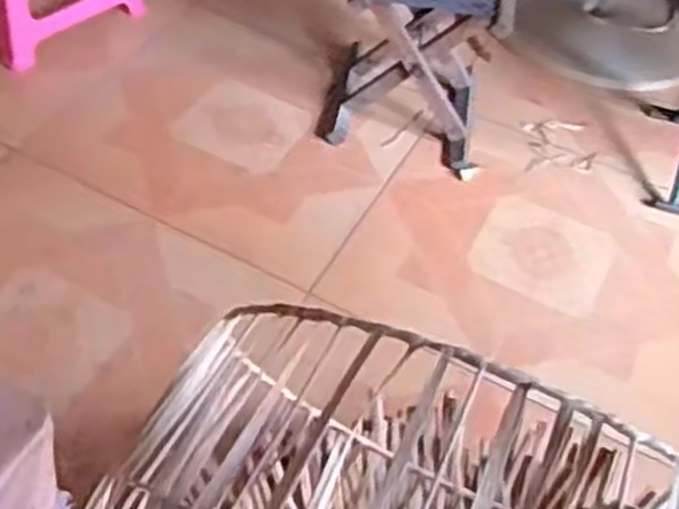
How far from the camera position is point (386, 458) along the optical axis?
982 mm

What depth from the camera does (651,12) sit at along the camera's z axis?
2.002m

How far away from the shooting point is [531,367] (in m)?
1.448

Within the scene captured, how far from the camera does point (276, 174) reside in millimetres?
1570

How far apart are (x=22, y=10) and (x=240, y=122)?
454 millimetres

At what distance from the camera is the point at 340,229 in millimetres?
1504

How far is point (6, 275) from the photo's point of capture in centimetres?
131.1

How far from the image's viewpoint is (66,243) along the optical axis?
4.539ft

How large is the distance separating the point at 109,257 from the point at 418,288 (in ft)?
1.659

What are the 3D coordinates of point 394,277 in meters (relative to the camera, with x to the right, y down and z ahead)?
(0.088, 0.038, 1.440)

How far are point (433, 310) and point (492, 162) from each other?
1.238 feet

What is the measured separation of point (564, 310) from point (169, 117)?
2.573 ft

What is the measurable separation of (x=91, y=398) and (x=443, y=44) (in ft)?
2.792

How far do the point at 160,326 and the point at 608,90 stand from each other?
114.2 centimetres

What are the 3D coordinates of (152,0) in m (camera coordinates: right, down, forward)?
(-0.403, -0.544, 1.822)

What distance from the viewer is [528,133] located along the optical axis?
1694 mm

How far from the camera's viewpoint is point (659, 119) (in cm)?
179.7

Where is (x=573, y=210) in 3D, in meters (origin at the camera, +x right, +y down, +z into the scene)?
(0.424, -0.080, 1.619)
